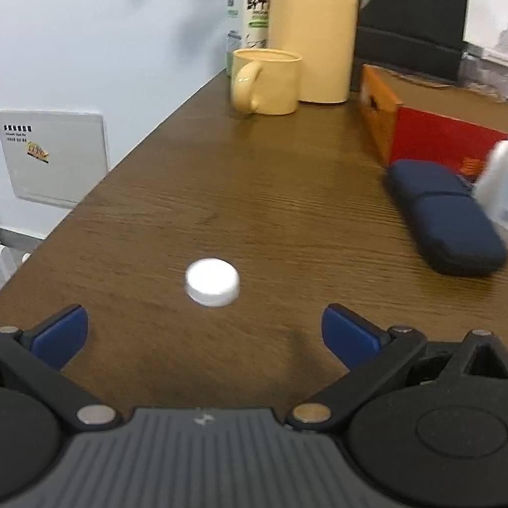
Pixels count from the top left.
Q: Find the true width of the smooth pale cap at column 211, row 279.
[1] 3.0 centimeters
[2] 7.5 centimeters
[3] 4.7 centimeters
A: [1]
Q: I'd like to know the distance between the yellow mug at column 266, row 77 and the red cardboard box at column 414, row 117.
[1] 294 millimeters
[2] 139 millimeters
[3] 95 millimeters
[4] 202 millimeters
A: [4]
